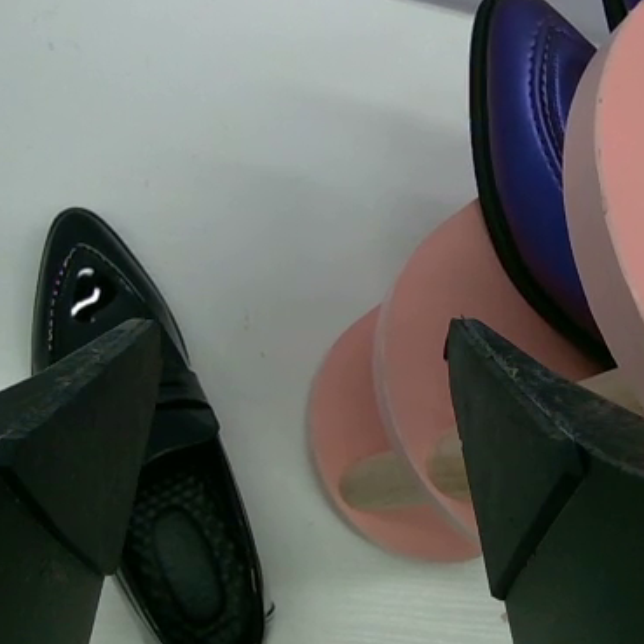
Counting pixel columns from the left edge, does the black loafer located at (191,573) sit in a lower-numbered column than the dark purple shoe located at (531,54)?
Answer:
Yes
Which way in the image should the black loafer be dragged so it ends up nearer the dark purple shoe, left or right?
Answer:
Right
